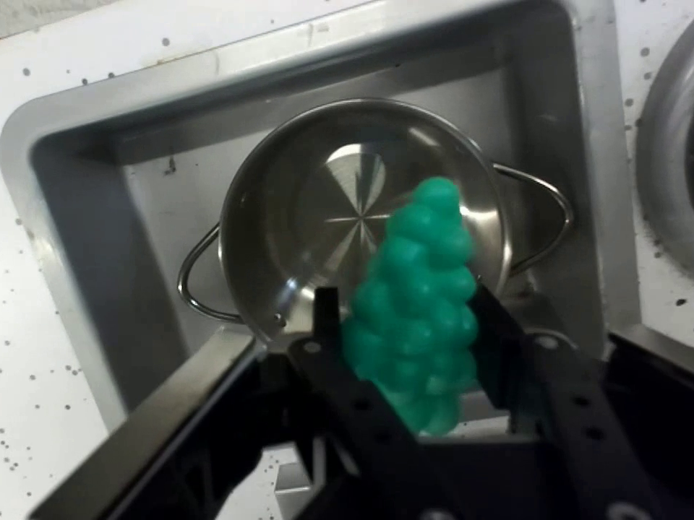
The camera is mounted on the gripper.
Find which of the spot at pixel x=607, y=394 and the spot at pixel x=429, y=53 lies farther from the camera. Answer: The spot at pixel x=429, y=53
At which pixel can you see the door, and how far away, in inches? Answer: No door in view
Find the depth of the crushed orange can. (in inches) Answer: Not in frame
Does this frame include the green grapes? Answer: Yep
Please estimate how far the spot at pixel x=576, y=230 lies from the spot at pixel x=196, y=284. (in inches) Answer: 7.3 in
